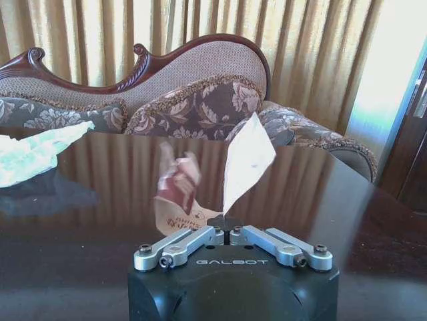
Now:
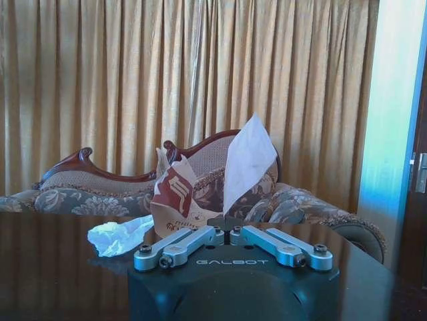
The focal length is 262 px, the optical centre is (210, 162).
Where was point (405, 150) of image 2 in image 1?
[413, 68]
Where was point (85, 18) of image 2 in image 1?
out of view
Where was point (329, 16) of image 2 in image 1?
out of view
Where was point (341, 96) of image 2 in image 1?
[350, 0]
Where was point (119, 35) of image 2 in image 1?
out of view
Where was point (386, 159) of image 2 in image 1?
[388, 79]
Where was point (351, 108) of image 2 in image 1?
[358, 16]
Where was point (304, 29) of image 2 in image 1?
out of view
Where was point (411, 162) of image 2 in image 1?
[418, 82]
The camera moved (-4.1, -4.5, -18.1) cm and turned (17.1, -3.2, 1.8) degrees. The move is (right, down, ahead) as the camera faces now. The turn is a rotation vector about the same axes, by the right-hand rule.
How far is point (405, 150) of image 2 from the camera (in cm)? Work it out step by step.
Match in image 1: (413, 68)
Lens distortion: small
Without the rotation = (413, 68) rotated by (-17.1, 3.2, -1.8) degrees = (422, 141)
Parallax in x = 422 - 405 = 17 px
Pixels from centre = 422 - 210 = 212 px
Depth = (focal length · move right - pixels from centre · move ahead) / parallax = (262 · (-4.1) - 212 · (-18.1)) / 17 = (-1074.2 - (-3837.2)) / 17 = 2763 / 17 = 162.5 cm
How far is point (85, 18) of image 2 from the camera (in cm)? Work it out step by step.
Match in image 1: out of view, so can't triangulate
Depth by eye ≈ 217.7 cm
